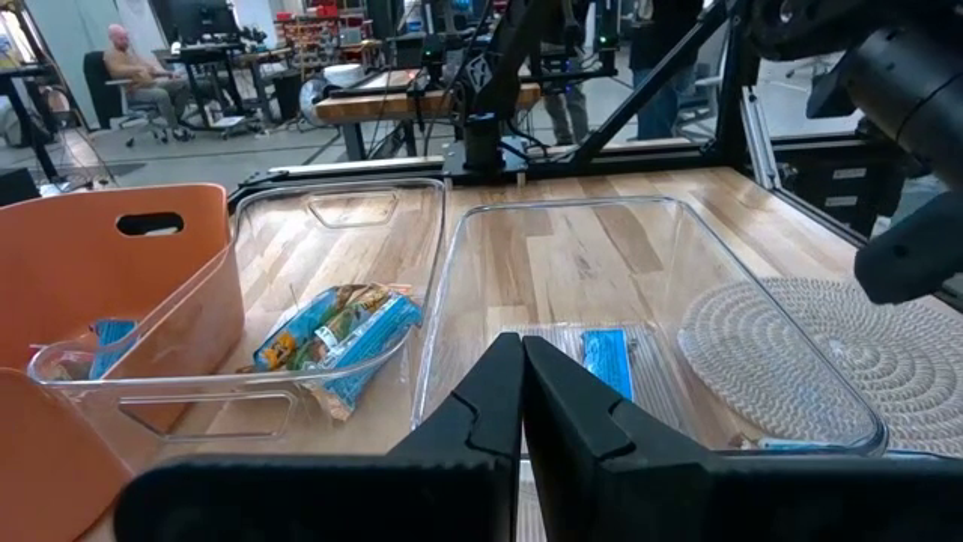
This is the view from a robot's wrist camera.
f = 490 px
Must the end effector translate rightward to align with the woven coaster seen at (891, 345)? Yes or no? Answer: Yes
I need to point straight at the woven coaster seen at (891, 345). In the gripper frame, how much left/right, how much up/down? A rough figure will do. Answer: Right 277mm; down 107mm
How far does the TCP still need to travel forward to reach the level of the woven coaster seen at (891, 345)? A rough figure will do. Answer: Roughly 209mm
